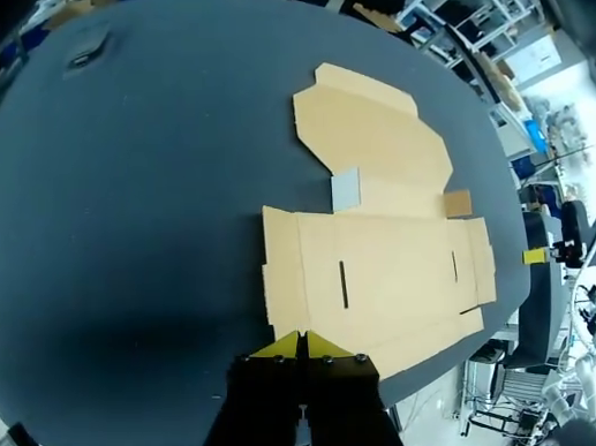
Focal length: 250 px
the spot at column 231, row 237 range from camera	0.197 metres
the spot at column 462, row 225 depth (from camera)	0.322 metres
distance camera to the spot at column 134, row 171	0.179 metres
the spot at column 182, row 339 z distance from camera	0.162 metres
